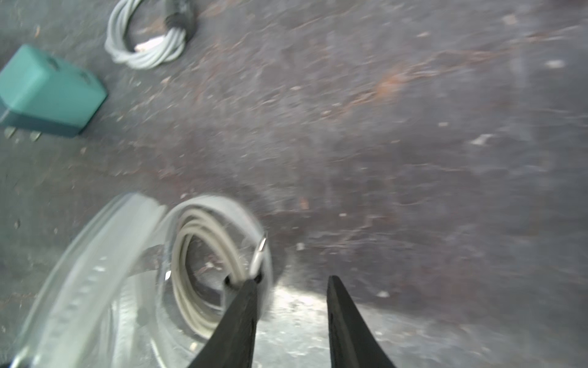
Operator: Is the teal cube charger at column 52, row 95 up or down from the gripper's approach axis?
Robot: up
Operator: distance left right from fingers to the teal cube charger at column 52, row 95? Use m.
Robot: 0.156 m left
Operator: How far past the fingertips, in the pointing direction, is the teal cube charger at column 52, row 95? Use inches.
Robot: 3.1 in
